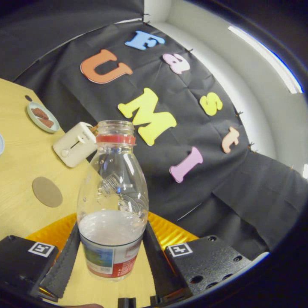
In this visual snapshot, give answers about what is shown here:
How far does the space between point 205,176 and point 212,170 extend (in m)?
0.091

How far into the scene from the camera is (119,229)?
0.089m

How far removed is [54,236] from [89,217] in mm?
36

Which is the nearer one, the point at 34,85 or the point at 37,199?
the point at 37,199

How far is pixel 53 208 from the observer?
26.1cm

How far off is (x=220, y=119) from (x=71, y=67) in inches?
49.28

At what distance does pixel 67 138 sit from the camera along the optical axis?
43.1cm

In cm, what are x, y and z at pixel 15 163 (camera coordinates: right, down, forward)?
(-34.8, 2.7, 22.6)

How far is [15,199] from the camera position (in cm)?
16.8

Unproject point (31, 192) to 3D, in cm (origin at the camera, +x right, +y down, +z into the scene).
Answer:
(-28.3, 10.7, 22.5)

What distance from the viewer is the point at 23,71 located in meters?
0.480

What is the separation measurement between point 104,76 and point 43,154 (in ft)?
2.285

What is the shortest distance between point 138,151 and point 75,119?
453 mm

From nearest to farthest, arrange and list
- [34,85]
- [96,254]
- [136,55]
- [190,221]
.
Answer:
[96,254] < [34,85] < [136,55] < [190,221]

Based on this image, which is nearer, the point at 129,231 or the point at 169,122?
the point at 129,231

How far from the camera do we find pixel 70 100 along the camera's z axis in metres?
0.683

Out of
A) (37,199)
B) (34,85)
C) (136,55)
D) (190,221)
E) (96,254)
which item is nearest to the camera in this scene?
(96,254)

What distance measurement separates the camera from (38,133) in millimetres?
426

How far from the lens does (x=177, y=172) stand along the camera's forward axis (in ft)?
3.265

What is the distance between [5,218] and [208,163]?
3.922 ft

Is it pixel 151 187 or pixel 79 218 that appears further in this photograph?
pixel 151 187

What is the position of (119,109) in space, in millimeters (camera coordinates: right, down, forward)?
(-198, -319, 808)

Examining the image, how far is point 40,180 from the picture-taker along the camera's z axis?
284 mm
